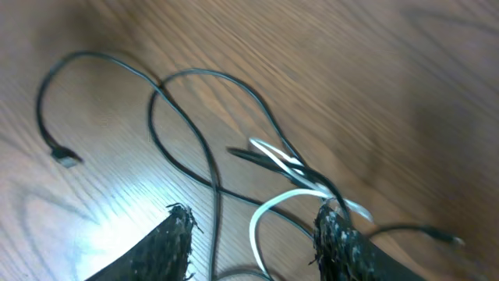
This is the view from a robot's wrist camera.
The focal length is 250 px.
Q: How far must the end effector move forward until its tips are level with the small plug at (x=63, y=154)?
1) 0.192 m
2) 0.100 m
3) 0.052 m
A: 1
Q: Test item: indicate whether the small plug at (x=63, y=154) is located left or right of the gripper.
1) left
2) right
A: 1
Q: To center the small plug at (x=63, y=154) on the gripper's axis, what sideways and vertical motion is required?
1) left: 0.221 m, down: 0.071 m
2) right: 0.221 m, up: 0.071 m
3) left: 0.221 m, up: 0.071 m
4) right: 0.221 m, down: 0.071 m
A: 1
